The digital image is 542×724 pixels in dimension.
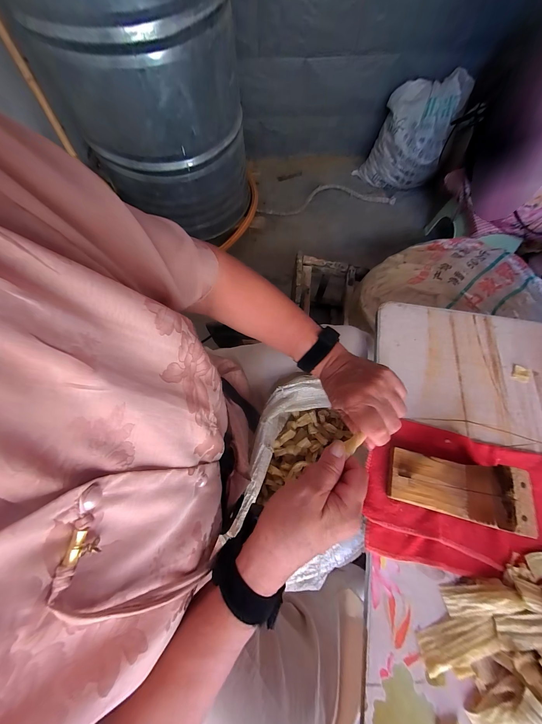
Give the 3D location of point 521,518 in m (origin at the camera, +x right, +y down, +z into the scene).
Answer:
(0.233, 0.145, 0.233)

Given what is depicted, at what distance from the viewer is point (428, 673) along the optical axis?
248 millimetres

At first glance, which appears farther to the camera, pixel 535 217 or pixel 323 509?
pixel 535 217

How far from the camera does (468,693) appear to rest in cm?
24.4

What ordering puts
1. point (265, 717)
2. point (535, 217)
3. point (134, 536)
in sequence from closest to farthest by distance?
1. point (134, 536)
2. point (265, 717)
3. point (535, 217)

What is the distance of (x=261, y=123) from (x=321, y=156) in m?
0.338

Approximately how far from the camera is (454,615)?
26.6 centimetres

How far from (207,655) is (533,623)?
317 millimetres

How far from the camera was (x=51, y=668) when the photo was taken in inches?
5.30

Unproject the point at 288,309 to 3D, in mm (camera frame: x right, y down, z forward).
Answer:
(23, -67, 319)

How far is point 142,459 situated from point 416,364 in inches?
14.97

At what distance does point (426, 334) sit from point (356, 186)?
4.104 feet

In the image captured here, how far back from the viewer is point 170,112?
0.673m

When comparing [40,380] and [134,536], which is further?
[134,536]

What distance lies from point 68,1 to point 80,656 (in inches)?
39.38

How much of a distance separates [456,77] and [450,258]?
1.001m

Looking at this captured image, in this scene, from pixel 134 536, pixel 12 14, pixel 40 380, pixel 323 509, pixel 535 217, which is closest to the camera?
pixel 40 380

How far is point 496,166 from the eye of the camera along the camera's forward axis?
0.787 meters

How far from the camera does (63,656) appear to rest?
0.456 feet

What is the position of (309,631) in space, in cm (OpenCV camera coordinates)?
(5.8, 40.1, 37.3)

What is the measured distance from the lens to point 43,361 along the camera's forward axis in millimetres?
129

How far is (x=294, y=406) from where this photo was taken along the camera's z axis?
17.26 inches

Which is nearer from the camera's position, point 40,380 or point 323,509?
point 40,380
